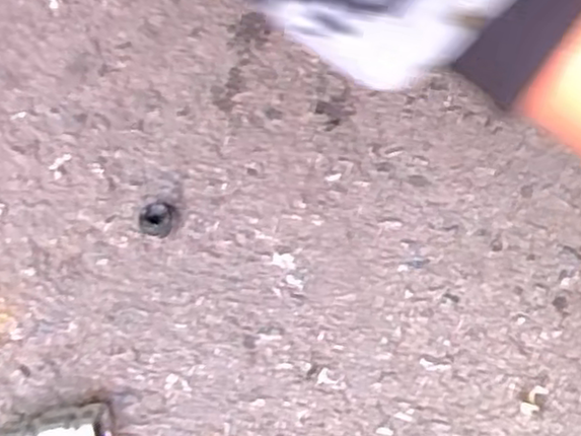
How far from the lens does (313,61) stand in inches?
13.90

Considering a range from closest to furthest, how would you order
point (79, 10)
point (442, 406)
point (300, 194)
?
point (442, 406)
point (300, 194)
point (79, 10)

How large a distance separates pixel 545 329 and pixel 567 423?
3.8cm

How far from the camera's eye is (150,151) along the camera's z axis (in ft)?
1.145

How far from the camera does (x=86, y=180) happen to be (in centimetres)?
34.7

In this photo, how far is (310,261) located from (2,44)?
191mm

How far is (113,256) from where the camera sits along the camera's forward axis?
1.094ft

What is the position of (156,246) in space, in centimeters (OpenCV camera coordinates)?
(-5.8, 1.2, 33.2)

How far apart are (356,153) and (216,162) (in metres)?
0.065

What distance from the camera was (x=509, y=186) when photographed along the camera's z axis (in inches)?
12.65

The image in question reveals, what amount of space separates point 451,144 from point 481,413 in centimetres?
11.9

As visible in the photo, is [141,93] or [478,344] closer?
[478,344]

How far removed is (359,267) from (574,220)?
0.098 meters

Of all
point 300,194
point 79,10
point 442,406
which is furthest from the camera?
point 79,10

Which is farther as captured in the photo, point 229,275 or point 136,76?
point 136,76

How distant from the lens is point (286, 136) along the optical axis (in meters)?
0.344

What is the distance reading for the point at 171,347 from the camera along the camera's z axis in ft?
1.037

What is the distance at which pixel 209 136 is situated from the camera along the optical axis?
1.143 ft

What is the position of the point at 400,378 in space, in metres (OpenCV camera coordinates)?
(0.045, 0.066, 0.300)

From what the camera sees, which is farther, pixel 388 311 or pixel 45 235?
pixel 45 235

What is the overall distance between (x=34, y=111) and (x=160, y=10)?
78mm

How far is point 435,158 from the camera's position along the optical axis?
13.00 inches

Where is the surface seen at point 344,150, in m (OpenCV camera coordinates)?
(0.025, -0.031, 0.337)
